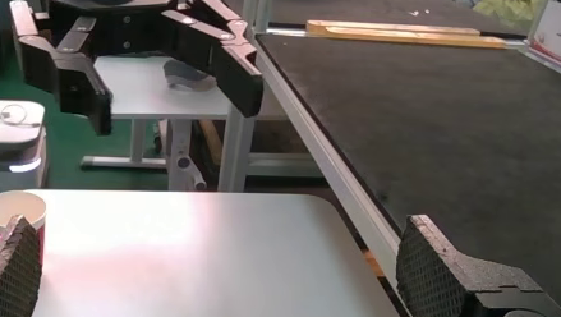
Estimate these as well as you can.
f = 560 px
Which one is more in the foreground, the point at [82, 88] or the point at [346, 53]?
the point at [82, 88]
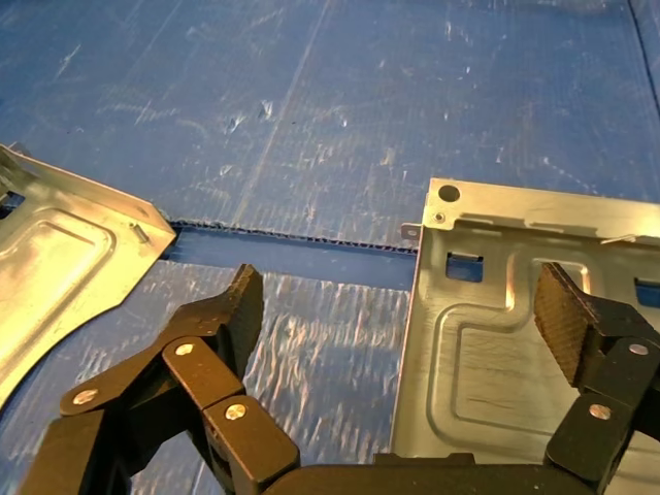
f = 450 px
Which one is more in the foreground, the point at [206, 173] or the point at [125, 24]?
the point at [206, 173]
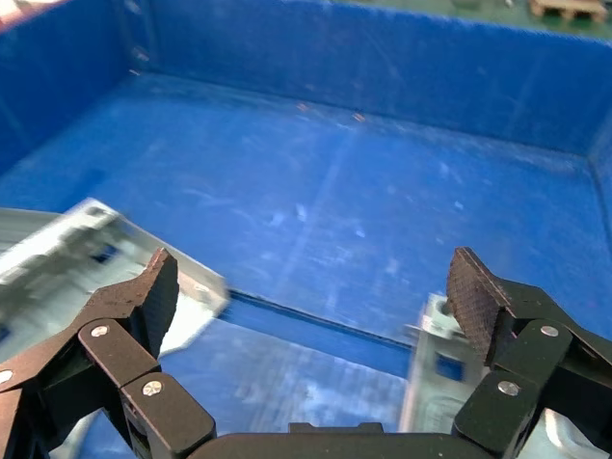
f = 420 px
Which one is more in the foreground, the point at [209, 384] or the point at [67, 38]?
the point at [209, 384]
